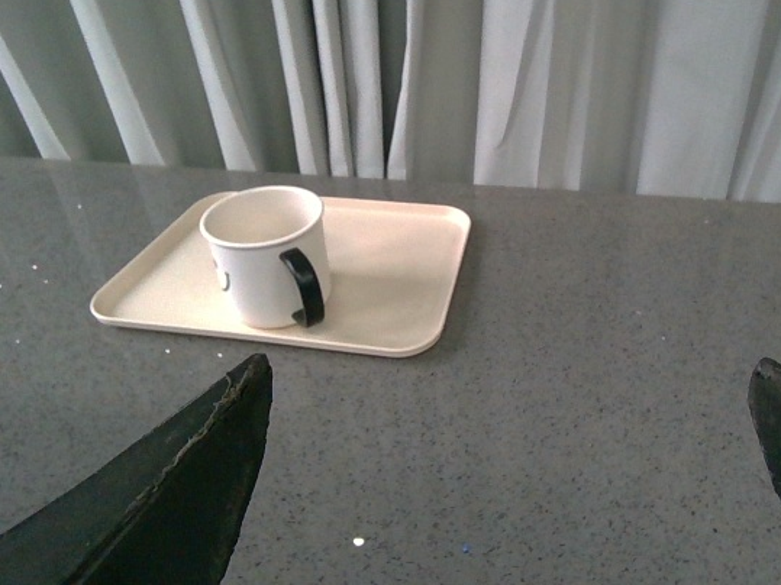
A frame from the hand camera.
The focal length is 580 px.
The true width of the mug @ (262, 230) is 8 centimeters.
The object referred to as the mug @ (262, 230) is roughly 12 centimeters long.
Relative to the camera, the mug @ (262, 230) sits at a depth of 50 centimeters.
